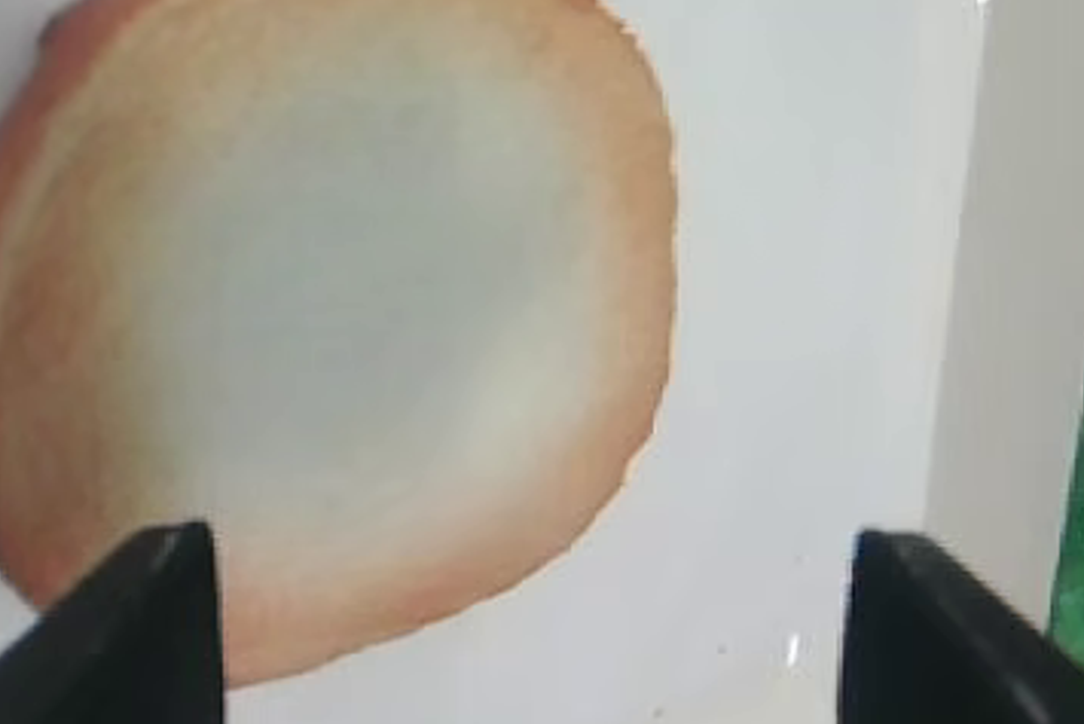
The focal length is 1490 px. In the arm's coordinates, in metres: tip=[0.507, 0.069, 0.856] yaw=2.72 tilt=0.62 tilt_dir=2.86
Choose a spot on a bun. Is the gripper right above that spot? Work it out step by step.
Bun: pixel (300, 273)
Going straight down, the gripper lands at: (231, 375)
Gap right in the picture ~ 0.008 m
Gap up in the picture ~ 0.010 m
Picture right, in the arm's axes = (cos(yaw), sin(yaw)) = (cos(2.72), sin(2.72)) = (-0.912, 0.409)
Picture up, in the arm's axes = (-sin(yaw), cos(yaw)) = (-0.409, -0.912)
Move = gap right * picture right + gap up * picture up = 0.008 * (-0.912, 0.409) + 0.010 * (-0.409, -0.912) = (-0.011, -0.006) m
Goal = tip + move = (0.507, 0.069) + (-0.011, -0.006) = (0.496, 0.063) m
Length of the move = sqrt((-0.011)**2 + (-0.006)**2) = 0.013 m
Lined up (within 0.02 m)? 0.013 < 0.02, so yes
